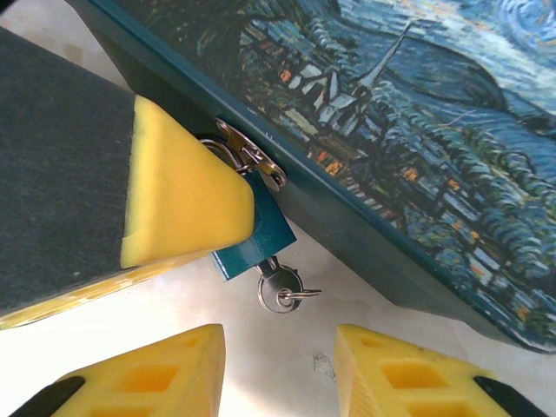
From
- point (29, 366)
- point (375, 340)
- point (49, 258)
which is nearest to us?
point (49, 258)

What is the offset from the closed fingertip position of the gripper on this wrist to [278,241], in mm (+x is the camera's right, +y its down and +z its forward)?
(-1, -27, 8)

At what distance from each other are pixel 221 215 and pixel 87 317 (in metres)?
0.093

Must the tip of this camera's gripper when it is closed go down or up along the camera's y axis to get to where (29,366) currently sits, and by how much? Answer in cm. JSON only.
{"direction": "down", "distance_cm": 2.5}

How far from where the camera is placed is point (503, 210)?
75 millimetres

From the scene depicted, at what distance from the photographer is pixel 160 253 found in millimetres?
64

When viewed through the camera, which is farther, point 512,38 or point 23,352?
point 23,352

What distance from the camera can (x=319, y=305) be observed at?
143 millimetres

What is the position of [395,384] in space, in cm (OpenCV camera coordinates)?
(2.5, 3.7, 7.3)

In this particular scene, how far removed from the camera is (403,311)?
0.144 m

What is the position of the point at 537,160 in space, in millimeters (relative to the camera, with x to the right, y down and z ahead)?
(60, -12, 78)

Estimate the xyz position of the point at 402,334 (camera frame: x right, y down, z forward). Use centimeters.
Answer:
(5.2, 5.1, 14.3)

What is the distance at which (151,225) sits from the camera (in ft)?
0.207

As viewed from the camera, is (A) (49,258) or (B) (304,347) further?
(B) (304,347)

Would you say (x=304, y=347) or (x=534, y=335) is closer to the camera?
(x=534, y=335)

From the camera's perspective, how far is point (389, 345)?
0.251 feet

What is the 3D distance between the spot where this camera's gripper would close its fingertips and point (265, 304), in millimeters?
43

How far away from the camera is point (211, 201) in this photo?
7.9 cm

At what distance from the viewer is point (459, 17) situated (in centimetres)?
8.3

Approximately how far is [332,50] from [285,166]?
29mm

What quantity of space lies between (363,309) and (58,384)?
0.366 feet

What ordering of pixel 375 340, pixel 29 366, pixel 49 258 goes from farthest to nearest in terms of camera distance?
pixel 29 366 > pixel 375 340 > pixel 49 258

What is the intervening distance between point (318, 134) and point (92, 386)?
67 mm

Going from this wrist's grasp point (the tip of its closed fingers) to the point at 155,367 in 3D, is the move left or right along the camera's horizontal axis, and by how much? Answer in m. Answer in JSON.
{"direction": "left", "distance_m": 0.027}

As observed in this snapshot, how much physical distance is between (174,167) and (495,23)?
84mm

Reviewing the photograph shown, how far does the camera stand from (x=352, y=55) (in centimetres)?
7.9
